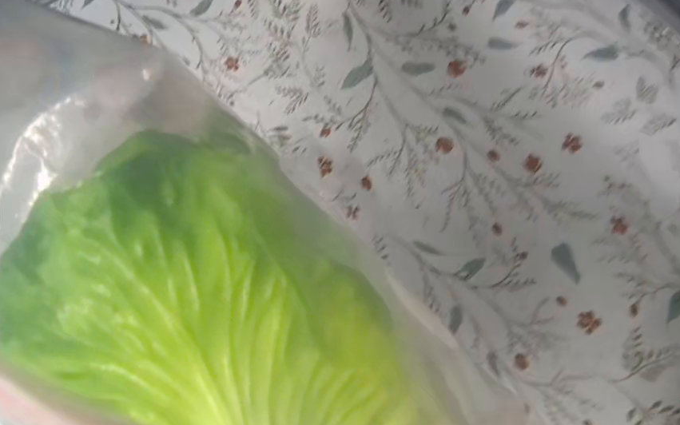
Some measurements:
From where the picture was taken, the spot at pixel (500,86) is about 47.6 cm away.
The camera sees the spot at pixel (538,208) at a depth of 43.6 cm.
The picture puts the spot at pixel (530,345) at a depth of 39.8 cm.
Taking depth into account, the spot at pixel (518,216) and the spot at pixel (500,86) are 11.5 cm apart.
